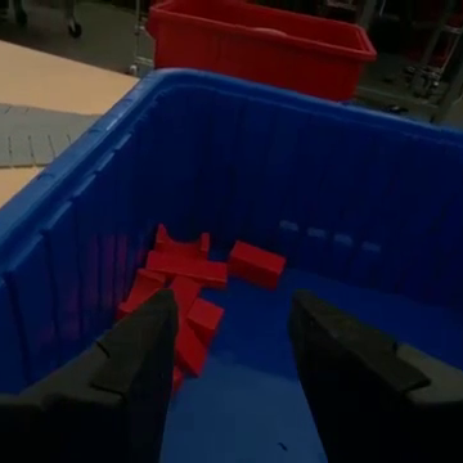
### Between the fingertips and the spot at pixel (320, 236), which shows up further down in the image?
The fingertips

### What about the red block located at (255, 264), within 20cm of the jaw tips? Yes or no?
No

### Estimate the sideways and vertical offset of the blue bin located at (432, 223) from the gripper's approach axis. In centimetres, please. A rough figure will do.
right: 19; down: 6

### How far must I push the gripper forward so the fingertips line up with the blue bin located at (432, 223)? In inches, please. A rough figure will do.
10

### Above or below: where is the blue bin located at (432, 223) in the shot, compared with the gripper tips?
Above

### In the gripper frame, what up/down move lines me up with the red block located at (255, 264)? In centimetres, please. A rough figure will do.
down: 10

